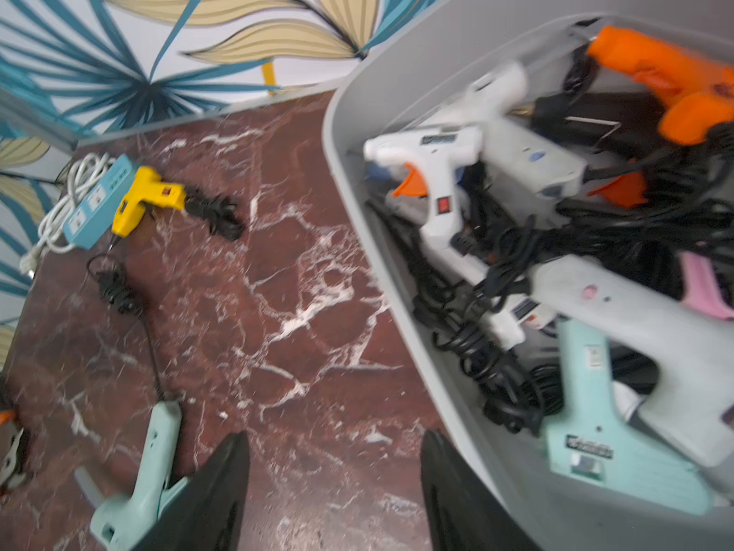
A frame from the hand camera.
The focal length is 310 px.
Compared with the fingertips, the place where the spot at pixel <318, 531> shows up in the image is lower.
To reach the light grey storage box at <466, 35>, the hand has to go right.
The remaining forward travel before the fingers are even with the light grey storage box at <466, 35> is 321 mm.
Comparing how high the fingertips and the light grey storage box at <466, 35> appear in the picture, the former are lower.
